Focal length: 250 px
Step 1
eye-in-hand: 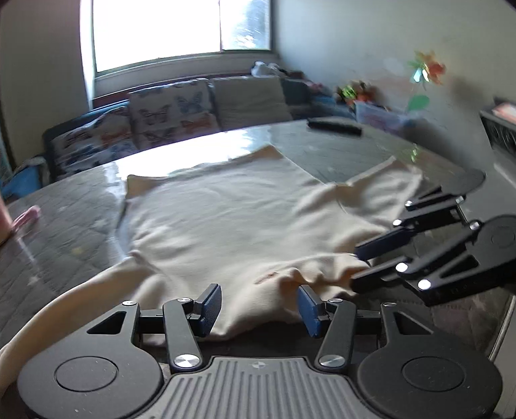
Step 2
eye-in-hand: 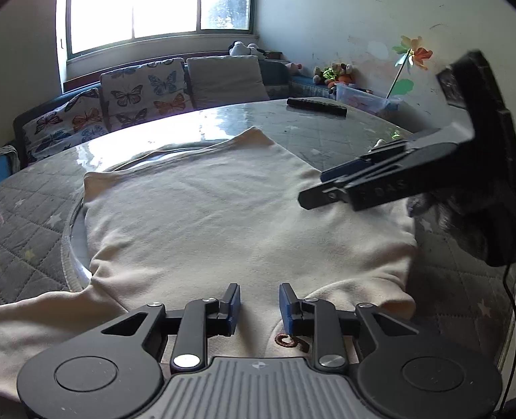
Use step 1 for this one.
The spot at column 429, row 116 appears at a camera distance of 4.4ft.
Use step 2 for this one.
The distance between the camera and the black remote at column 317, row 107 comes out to 2.0ft.
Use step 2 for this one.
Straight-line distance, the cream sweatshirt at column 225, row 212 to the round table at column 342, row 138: 1.0ft.
